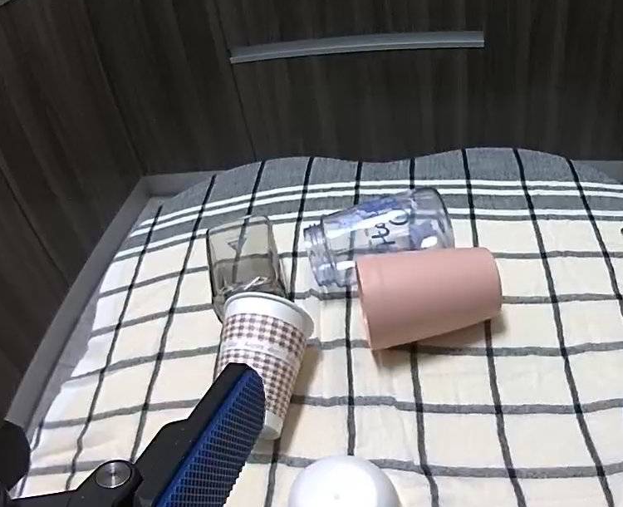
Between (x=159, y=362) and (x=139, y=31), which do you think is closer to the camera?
(x=159, y=362)

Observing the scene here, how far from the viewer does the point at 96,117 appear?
4.168 ft

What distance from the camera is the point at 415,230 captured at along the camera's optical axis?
16.49 inches

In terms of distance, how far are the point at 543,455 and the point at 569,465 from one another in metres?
0.020

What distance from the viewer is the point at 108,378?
0.449 metres

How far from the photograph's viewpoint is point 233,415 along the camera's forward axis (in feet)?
0.339

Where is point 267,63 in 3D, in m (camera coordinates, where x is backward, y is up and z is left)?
(-1.164, 0.446, 0.122)

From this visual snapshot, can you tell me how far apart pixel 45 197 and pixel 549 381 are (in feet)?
3.738

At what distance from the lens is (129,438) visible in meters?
0.399

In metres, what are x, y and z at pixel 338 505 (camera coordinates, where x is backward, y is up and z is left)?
(-0.263, -0.141, -0.008)

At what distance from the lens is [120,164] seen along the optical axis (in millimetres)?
1400

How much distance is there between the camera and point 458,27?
99.4 cm

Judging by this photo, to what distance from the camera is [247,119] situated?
1.287 m

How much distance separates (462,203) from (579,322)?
0.189 m

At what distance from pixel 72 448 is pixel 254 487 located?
0.180m

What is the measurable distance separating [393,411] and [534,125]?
971mm

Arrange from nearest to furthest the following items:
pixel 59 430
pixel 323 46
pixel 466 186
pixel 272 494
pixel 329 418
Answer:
pixel 272 494
pixel 329 418
pixel 59 430
pixel 466 186
pixel 323 46

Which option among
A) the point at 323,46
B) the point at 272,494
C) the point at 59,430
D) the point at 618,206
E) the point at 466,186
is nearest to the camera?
the point at 272,494

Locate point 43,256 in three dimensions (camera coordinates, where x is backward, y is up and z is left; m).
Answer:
(-1.107, -0.014, 0.652)

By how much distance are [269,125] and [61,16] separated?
63.1 centimetres

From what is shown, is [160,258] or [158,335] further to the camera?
[160,258]

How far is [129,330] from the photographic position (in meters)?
0.489

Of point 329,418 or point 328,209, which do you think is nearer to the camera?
point 329,418
